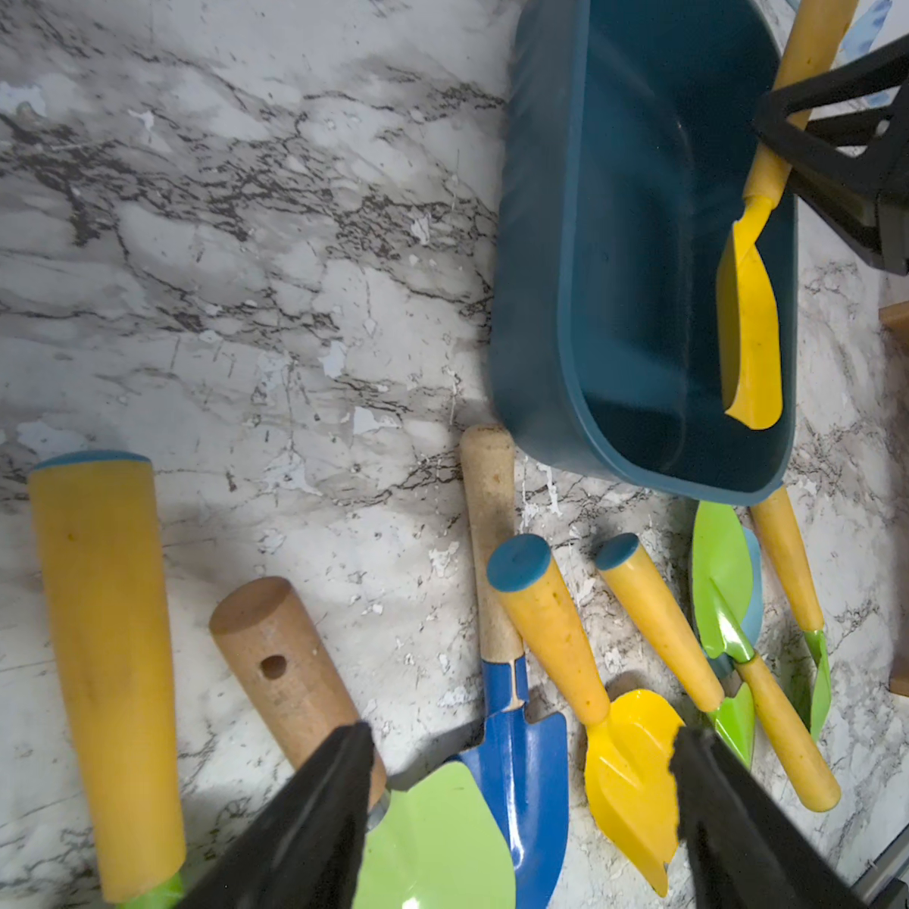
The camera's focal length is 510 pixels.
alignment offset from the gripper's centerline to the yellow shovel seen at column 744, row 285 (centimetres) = right 10.3; up 5.1
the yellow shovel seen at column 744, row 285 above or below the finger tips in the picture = above
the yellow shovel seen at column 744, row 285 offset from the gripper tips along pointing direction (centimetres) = 18.0
